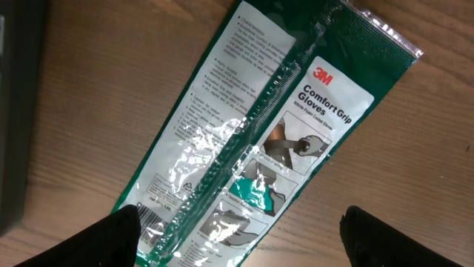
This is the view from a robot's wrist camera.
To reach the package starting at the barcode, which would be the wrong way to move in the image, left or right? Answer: left
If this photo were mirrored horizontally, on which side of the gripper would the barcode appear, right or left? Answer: right
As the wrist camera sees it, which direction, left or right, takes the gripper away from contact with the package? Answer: left
